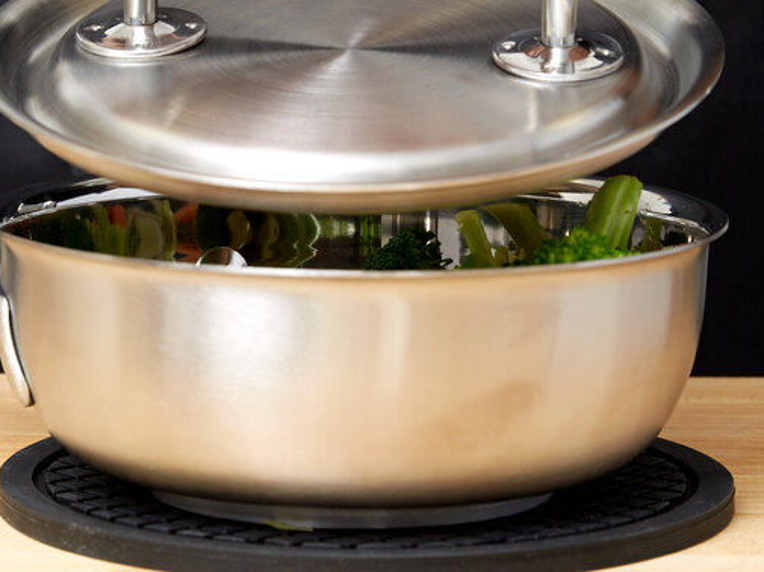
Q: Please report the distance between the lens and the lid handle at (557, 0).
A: 0.495 metres.
